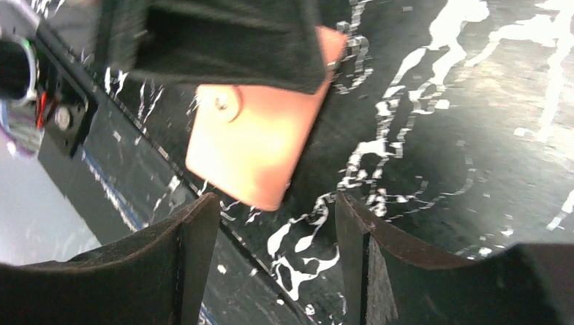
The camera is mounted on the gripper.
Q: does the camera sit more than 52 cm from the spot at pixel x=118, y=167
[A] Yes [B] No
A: B
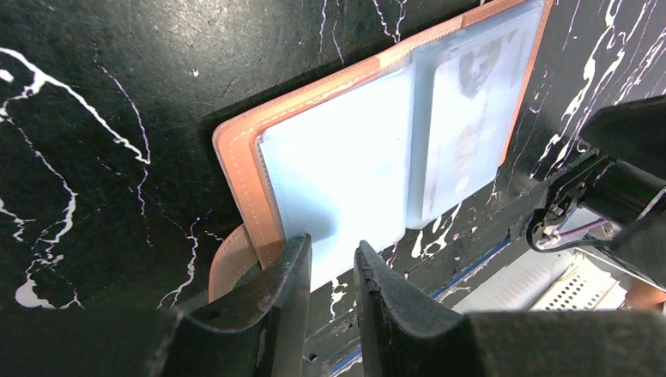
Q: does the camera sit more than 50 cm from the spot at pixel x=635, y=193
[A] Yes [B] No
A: B
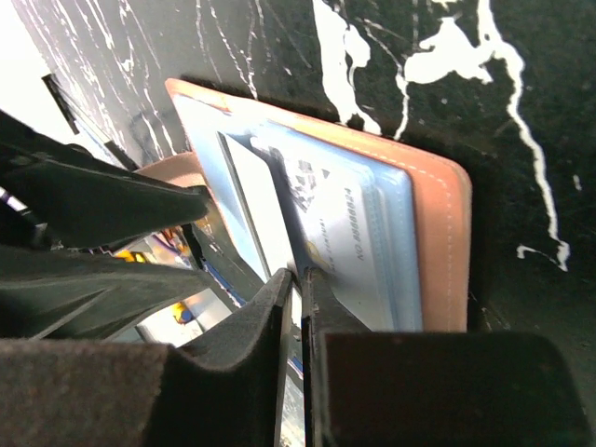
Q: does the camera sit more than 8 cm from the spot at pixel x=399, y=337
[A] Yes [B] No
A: B
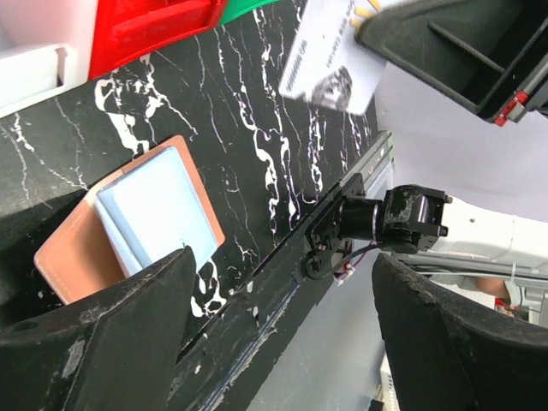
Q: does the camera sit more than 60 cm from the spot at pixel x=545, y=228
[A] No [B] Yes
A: A
